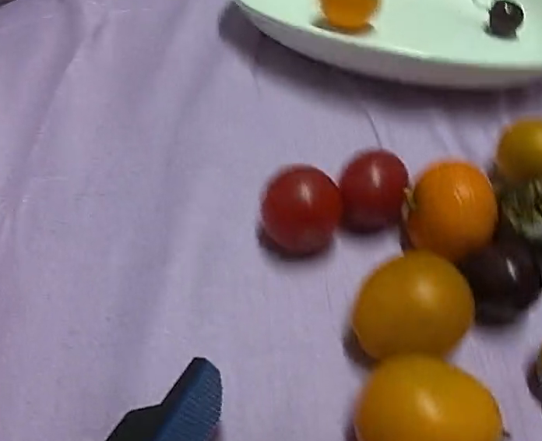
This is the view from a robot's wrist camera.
Please tell me the depth of pixel x=63, y=1 as seen from the camera.
37 cm
What's the distance to pixel x=122, y=94 from the camera position?
26 cm
Tell me which of pixel x=162, y=192 and pixel x=195, y=303 sits nearer to the lens.
pixel x=195, y=303
How much distance separates the camera from pixel x=248, y=22?
32 cm
What distance separates pixel x=408, y=35 from the camera?
30 cm
How far is pixel x=162, y=192 from pixel x=248, y=22?
17 cm
